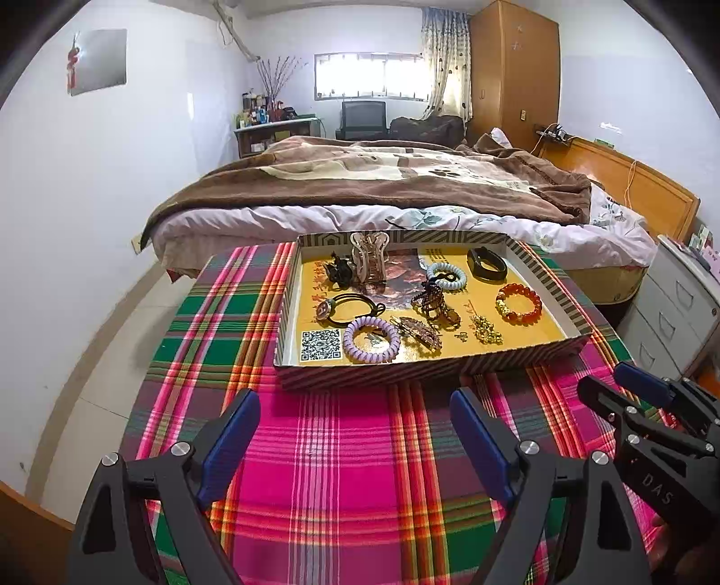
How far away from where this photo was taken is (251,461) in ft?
0.573

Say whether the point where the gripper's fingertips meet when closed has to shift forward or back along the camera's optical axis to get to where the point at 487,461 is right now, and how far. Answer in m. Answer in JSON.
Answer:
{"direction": "back", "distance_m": 0.057}

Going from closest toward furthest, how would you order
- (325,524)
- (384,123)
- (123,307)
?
(325,524), (123,307), (384,123)

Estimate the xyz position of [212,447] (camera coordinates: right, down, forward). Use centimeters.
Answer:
(-4.5, 4.1, 7.0)

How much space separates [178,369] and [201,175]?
199.0cm

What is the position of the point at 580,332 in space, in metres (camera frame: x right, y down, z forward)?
(0.255, 0.020, 0.240)

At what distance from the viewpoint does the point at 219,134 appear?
1715mm

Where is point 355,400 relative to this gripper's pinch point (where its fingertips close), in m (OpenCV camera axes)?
(-0.001, 0.035, 0.088)

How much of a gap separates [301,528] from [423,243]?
1.233 feet

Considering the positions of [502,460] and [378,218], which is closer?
[502,460]

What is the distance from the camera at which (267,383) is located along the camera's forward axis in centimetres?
23.0

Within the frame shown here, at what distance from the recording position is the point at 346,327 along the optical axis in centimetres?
27.7

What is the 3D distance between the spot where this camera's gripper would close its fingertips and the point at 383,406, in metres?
0.094

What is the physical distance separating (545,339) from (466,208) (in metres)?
0.538

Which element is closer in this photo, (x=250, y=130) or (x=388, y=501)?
(x=388, y=501)

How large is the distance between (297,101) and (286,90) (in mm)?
180

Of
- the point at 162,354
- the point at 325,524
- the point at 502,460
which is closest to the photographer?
the point at 502,460

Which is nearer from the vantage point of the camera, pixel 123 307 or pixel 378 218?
pixel 378 218

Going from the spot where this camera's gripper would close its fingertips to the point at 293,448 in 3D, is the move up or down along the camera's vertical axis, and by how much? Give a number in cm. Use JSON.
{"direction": "down", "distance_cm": 6.4}

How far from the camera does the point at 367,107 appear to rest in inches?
83.04

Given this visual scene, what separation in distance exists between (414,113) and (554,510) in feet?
9.817

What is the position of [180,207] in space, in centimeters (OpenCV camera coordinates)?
(-50.4, -30.8, 63.0)

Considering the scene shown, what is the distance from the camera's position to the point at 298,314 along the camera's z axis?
0.295 metres

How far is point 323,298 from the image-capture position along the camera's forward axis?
0.313 meters

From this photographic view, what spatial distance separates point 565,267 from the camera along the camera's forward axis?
65.7cm

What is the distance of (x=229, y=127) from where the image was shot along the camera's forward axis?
1.833m

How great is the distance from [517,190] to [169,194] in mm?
1900
